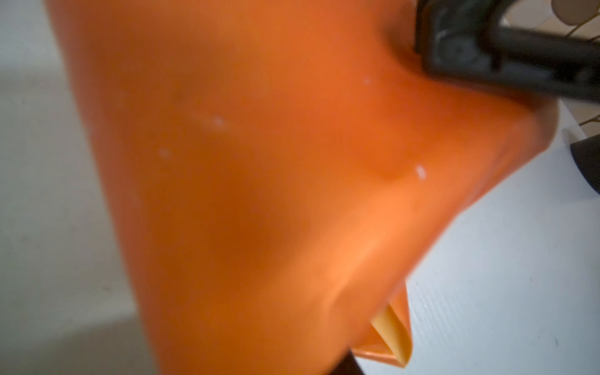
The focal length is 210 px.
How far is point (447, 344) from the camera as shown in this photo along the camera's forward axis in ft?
0.429

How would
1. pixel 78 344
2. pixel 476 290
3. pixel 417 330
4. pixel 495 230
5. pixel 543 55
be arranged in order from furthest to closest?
pixel 495 230 → pixel 476 290 → pixel 417 330 → pixel 78 344 → pixel 543 55

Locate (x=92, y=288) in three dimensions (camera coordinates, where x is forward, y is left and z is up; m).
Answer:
(0.078, 0.078, -0.036)

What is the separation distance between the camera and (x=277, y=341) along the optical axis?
0.065m

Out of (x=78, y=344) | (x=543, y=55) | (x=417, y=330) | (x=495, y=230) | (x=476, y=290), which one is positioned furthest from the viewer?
(x=495, y=230)

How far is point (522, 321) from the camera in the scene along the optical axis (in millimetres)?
163

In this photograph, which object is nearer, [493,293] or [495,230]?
[493,293]

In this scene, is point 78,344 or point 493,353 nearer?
point 78,344

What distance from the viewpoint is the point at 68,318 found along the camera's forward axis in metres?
0.074

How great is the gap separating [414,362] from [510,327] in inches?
3.95

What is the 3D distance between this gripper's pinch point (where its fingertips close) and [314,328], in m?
0.030

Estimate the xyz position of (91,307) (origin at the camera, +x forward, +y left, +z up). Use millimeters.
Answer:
(77, 77, -41)

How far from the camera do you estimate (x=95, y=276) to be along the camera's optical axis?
3.14 inches

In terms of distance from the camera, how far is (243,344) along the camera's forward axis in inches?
2.69

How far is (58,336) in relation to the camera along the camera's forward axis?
0.236 feet

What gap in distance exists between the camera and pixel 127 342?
0.077 metres

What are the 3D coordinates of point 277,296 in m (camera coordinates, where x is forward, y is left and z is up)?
(0.067, 0.007, -0.033)

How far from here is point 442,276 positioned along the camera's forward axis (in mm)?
147

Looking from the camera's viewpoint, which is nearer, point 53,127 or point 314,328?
point 314,328

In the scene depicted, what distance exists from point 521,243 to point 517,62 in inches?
9.00

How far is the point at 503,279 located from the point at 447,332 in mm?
83

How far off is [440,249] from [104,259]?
19.7 cm

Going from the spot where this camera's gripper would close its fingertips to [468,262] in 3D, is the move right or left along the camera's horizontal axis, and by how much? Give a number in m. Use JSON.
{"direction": "right", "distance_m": 0.132}

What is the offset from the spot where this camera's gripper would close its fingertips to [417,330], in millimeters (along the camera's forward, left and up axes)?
(32, -73, -30)

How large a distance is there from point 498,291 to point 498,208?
7.7cm

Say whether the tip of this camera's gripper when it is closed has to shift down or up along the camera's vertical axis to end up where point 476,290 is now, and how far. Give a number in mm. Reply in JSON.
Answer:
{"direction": "down", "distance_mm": 21}
